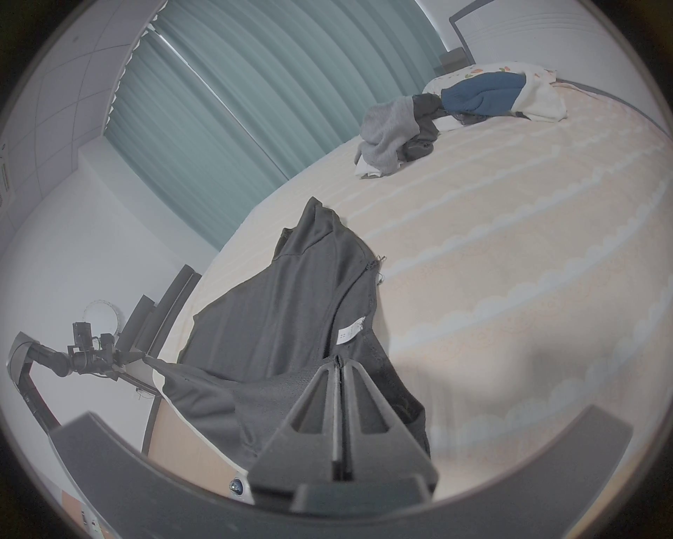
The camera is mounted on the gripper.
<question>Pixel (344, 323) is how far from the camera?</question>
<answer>17.6 centimetres</answer>
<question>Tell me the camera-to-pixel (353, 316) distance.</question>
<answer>17.4 centimetres</answer>
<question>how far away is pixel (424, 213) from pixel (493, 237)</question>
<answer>9.2 centimetres</answer>
